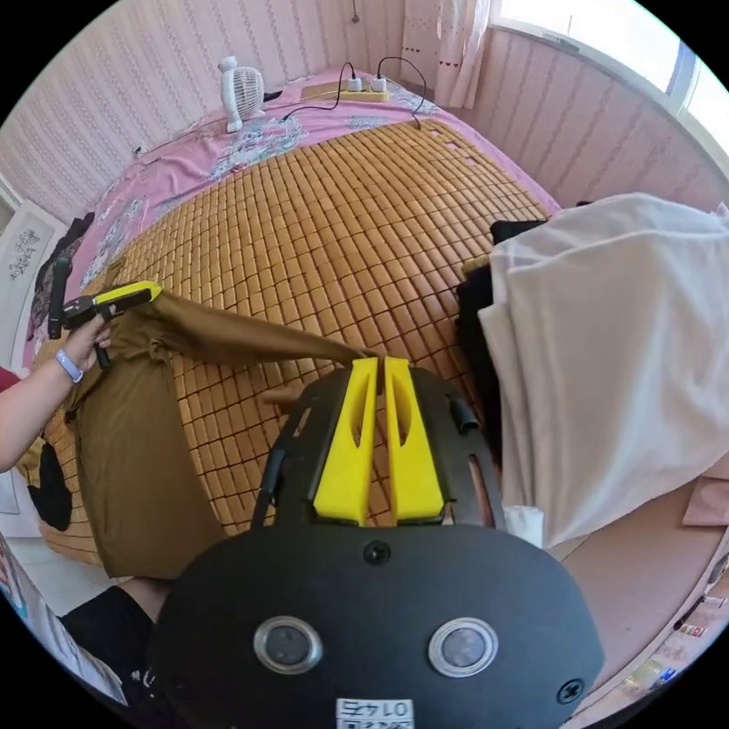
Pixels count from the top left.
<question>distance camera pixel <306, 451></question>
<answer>It's about 0.074 m away.</answer>
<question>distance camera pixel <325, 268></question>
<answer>It's about 0.340 m away.</answer>
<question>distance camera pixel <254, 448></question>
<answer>It's about 0.289 m away.</answer>
